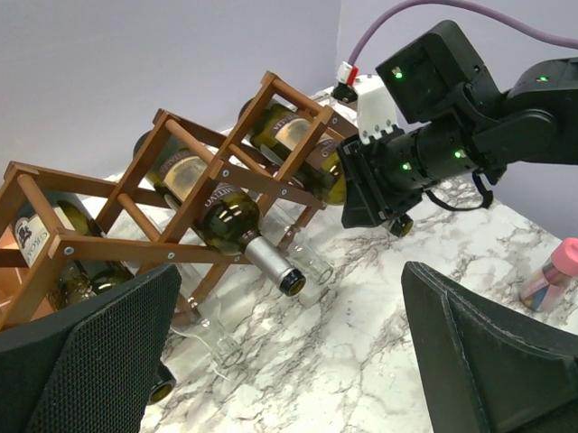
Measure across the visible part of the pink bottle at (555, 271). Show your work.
Real size ≈ 4.0 cm
Edges: (545, 262), (569, 284)
Size in the image = √((569 − 545)² + (284 − 262)²) = 33 px
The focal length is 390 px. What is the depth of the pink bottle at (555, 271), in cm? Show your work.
Distance from the camera = focal length × real size / size in the image = 390 × 4.0 / 33 = 47.3 cm
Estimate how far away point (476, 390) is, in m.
0.089
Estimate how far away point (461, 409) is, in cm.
9.7
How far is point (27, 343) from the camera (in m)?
0.073
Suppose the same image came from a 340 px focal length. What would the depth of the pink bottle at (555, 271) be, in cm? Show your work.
Distance from the camera = focal length × real size / size in the image = 340 × 4.0 / 33 = 41.2 cm
